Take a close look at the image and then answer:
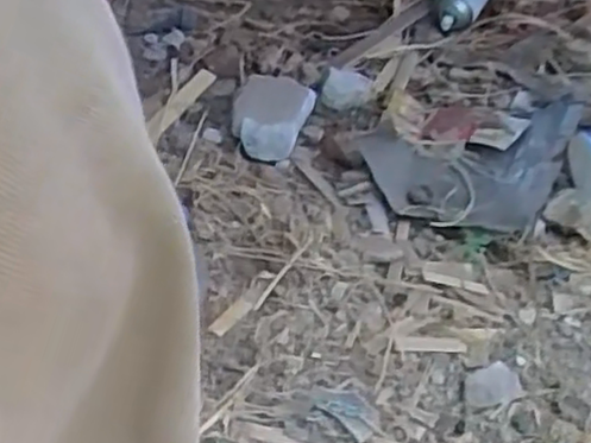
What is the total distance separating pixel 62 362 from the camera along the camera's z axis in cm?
10.3

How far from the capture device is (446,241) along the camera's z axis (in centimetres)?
86.3

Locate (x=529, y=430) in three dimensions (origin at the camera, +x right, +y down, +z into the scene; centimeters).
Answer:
(19.1, 17.1, 68.0)

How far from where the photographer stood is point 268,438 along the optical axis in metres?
0.646

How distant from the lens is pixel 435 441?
66.8 centimetres

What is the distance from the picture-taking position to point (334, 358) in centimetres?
72.2

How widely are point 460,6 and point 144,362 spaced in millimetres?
1151

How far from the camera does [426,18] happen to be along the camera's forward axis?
1206mm

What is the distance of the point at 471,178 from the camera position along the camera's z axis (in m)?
0.973

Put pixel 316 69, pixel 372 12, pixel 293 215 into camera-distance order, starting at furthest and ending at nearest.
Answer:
pixel 372 12, pixel 316 69, pixel 293 215

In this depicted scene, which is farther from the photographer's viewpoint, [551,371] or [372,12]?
[372,12]

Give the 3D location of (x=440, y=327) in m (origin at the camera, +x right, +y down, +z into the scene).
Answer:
(0.132, 0.096, 0.758)

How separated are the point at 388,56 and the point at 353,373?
1.836 feet

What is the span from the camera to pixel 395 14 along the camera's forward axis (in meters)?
1.202

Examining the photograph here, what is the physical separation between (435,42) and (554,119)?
25.1cm

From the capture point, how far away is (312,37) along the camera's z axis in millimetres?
1147

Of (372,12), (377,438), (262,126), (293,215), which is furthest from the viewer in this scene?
(372,12)

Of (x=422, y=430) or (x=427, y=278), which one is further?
(x=427, y=278)

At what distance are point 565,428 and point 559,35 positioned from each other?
76.9 cm

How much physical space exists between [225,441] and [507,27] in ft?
2.828

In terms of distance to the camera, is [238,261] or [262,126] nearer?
[238,261]

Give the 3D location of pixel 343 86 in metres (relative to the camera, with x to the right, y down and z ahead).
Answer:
(0.060, -0.172, 1.061)

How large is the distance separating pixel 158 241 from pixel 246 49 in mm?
1043
